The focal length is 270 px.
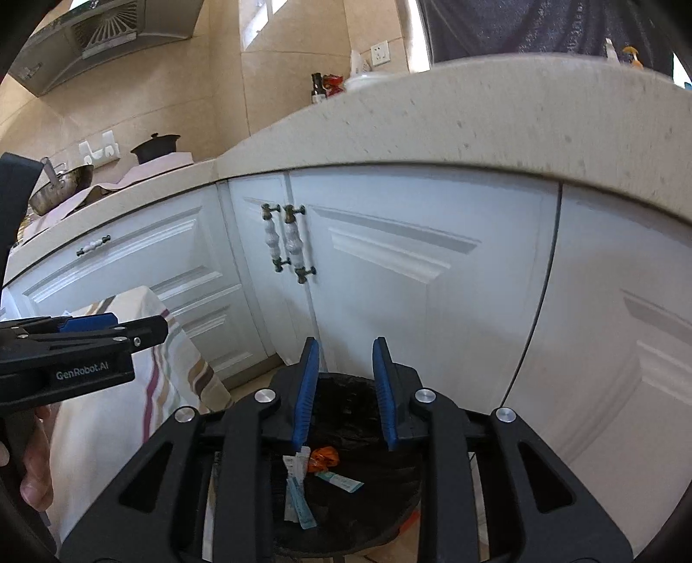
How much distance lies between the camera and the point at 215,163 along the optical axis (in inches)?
23.92

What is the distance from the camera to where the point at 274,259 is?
43.8cm

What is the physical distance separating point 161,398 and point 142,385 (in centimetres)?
3.3

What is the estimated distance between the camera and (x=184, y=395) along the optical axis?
28.7 centimetres

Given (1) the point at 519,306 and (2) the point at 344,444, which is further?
(2) the point at 344,444

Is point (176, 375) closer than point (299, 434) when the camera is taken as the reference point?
No

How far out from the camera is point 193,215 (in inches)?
24.95

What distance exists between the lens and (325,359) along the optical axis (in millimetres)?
520

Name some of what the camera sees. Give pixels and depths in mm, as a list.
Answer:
- teal-and-white tube [340, 481]: 312 mm
- orange scrap [325, 456]: 351 mm

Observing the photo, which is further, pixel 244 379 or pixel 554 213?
pixel 244 379

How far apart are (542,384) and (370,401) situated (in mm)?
259

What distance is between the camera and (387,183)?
0.220 meters

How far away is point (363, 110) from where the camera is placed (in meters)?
0.166

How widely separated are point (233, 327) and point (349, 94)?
811 mm

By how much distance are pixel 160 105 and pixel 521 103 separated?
1375 millimetres

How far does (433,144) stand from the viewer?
138 millimetres

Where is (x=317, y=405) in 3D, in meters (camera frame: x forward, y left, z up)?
(0.390, 0.046, -0.199)

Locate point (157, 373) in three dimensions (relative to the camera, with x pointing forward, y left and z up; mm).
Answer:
(242, 221, -109)
